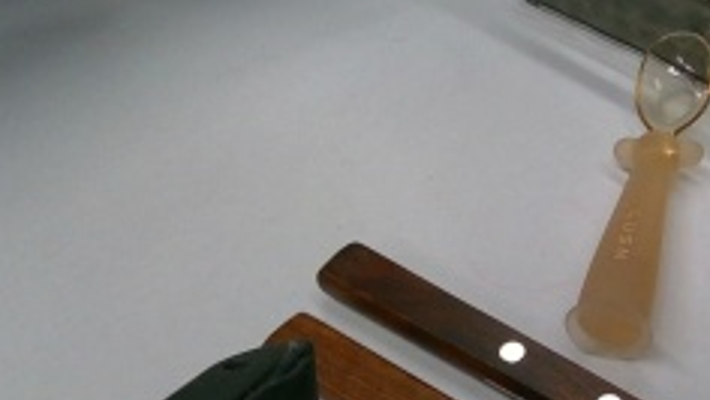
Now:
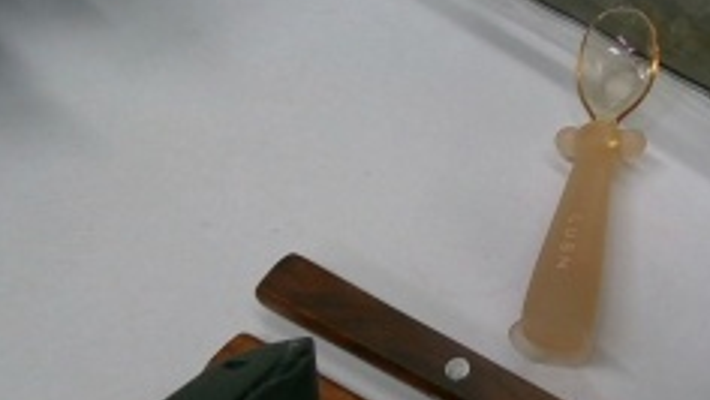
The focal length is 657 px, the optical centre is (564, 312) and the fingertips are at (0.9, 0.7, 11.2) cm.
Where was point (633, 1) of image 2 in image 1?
[692, 27]
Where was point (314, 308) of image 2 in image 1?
[373, 291]
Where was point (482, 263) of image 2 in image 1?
[538, 261]
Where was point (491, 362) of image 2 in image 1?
[546, 347]
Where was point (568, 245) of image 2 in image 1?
[626, 238]
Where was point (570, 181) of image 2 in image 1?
[626, 189]
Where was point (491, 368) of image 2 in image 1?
[546, 353]
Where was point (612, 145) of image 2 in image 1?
[669, 154]
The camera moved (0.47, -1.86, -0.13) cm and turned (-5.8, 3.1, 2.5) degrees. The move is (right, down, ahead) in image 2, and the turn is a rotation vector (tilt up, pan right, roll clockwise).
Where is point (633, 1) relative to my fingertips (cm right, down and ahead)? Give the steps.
Match in image 1: (692, 27)
Lens distortion: small
Without the rotation = (692, 27) rotated by (5.8, -3.1, -2.5) degrees = (647, -58)
Shift in y = -58 - 1 = -59 px
Pixels from centre = -58 - 312 = -370 px
Depth = (focal length × move down - pixels from centre × move ahead) / shift = (657 × (-1.86) - (-370) × (-0.13)) / (-59) = (-1222.02 - 48.1) / (-59) = -1270.12 / (-59) = 21.5 cm
Right of the camera = (x - centre x) × depth / focal length = (633 - 564) × 21.5 / 657 = 2.3 cm
Down from the camera = (y - centre y) × depth / focal length = (1 - 312) × 21.5 / 657 = -10.2 cm
Offset = (right, down, depth) - fingertips = (2.3, -10.2, 21.5) - (0.9, 0.7, 11.2) = (1.4, -10.9, 10.3) cm
Between the fingers? no
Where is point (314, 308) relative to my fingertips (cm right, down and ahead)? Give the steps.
Match in image 1: (373, 291)
Lens distortion: small
Without the rotation = (373, 291) rotated by (5.8, -3.1, -2.5) degrees = (330, 232)
Shift in y = 232 - 308 = -76 px
Pixels from centre = 232 - 312 = -80 px
Depth = (focal length × move down - pixels from centre × move ahead) / shift = (657 × (-1.86) - (-80) × (-0.13)) / (-76) = (-1222.02 - 10.4) / (-76) = -1232.42 / (-76) = 16.2 cm
Right of the camera = (x - centre x) × depth / focal length = (314 - 564) × 16.2 / 657 = -6.2 cm
Down from the camera = (y - centre y) × depth / focal length = (308 - 312) × 16.2 / 657 = -0.1 cm
Offset = (right, down, depth) - fingertips = (-6.2, -0.1, 16.2) - (0.9, 0.7, 11.2) = (-7.1, -0.8, 5.0) cm
Between the fingers? no
